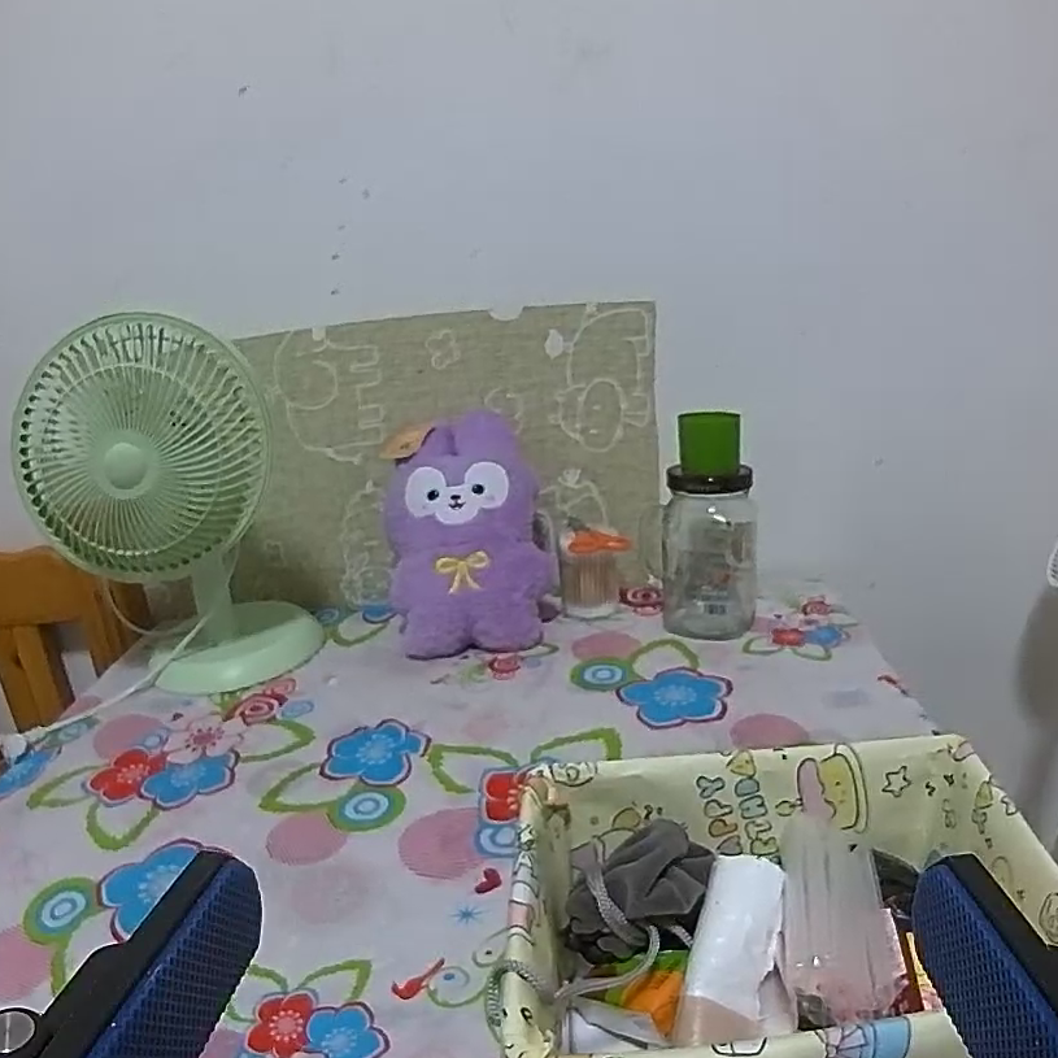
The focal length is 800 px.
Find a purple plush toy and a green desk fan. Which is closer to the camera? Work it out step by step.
Purple plush toy: pixel (471, 579), depth ≈ 65.9 cm
Green desk fan: pixel (139, 421), depth ≈ 50.7 cm
Depths: 50.7 < 65.9
Answer: green desk fan
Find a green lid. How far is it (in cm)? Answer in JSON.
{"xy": [709, 438], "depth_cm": 62.5}
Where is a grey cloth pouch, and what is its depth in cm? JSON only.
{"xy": [652, 878], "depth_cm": 28.3}
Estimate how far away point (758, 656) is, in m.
0.64
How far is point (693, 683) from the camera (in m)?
0.61
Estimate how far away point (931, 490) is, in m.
0.79
